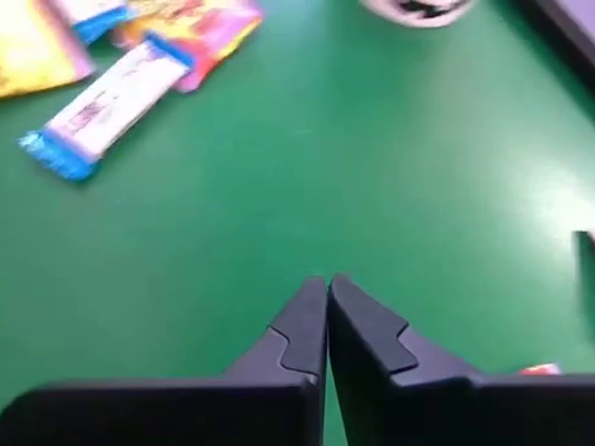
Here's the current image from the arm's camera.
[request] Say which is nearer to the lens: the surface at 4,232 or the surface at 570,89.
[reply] The surface at 4,232.
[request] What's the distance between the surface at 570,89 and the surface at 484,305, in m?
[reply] 0.199 m.
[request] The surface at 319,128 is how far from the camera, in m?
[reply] 0.231 m.
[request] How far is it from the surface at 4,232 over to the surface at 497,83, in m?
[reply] 0.309 m.
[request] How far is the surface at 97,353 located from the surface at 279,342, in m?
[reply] 0.128 m.
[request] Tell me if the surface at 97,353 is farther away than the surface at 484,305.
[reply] No.
